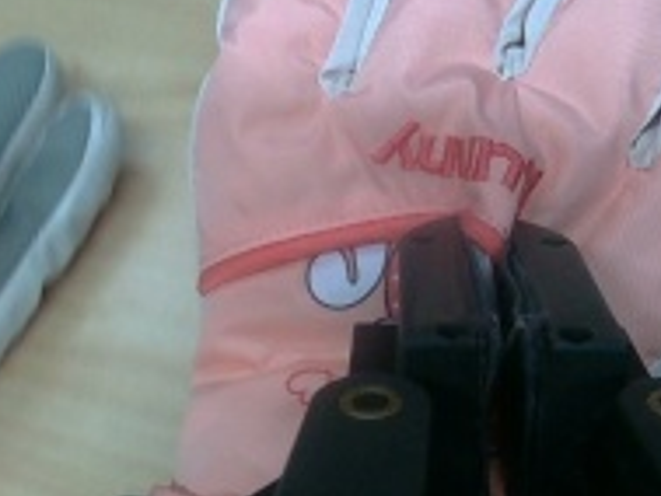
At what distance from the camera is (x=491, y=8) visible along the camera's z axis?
0.148 metres

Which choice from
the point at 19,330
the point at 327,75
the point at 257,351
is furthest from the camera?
the point at 19,330

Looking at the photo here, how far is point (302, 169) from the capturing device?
0.441 feet

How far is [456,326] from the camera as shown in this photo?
8.0cm

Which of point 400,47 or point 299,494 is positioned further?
point 400,47

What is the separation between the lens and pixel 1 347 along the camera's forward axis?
246mm

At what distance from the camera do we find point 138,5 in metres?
0.318

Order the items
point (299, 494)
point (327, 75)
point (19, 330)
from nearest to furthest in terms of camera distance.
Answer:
point (299, 494)
point (327, 75)
point (19, 330)

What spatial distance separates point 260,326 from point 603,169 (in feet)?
0.210

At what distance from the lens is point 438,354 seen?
7.7 cm

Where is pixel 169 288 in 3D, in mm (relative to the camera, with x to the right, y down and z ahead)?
(-53, 13, 259)

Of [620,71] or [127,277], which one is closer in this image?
[620,71]

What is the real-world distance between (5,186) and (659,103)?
203 millimetres

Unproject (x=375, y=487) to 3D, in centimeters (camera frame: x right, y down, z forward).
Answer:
(0.4, 1.9, 6.0)

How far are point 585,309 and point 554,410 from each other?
1.2cm

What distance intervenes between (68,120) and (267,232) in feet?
0.499

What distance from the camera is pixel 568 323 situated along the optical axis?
0.256 feet

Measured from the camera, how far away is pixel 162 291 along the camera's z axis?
0.259 m

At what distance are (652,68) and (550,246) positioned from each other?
0.056m

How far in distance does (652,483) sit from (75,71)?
0.941 feet

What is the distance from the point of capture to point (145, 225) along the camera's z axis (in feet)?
0.889

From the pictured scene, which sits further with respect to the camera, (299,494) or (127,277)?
(127,277)

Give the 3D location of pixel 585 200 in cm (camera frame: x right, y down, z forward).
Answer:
(4.4, -0.8, 12.9)
